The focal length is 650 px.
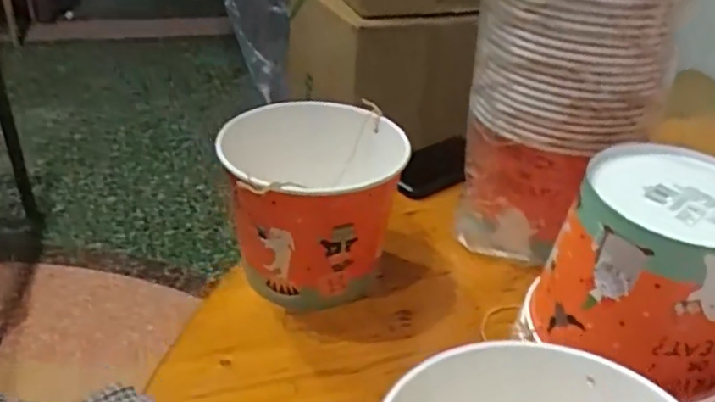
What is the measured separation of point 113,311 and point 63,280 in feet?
0.526

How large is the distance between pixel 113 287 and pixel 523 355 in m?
1.510

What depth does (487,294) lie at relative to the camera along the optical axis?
62.0 centimetres

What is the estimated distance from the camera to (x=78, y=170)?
213.3 cm

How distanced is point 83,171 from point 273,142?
5.795ft

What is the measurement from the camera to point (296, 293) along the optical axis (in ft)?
1.853

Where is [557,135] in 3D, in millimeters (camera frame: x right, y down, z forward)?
(179, -59, 578)

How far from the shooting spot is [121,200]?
1997 mm

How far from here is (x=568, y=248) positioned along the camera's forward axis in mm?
480

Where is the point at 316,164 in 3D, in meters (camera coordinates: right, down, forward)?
(-0.039, -0.035, 0.617)

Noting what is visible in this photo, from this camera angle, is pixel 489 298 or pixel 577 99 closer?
pixel 577 99

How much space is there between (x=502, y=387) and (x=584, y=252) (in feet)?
0.444

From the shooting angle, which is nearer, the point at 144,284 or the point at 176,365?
the point at 176,365

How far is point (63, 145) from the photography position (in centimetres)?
214.5

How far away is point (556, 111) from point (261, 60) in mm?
2085

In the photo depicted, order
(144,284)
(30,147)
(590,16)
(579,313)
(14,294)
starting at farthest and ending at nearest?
1. (30,147)
2. (144,284)
3. (14,294)
4. (590,16)
5. (579,313)

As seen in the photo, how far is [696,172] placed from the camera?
0.493m

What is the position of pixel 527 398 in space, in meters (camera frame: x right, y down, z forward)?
(0.096, 0.112, 0.367)

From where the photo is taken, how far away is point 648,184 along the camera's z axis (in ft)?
1.579

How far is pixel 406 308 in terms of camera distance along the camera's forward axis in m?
0.585

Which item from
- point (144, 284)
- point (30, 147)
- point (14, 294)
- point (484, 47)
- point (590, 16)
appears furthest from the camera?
point (30, 147)

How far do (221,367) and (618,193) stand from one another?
1.081 feet
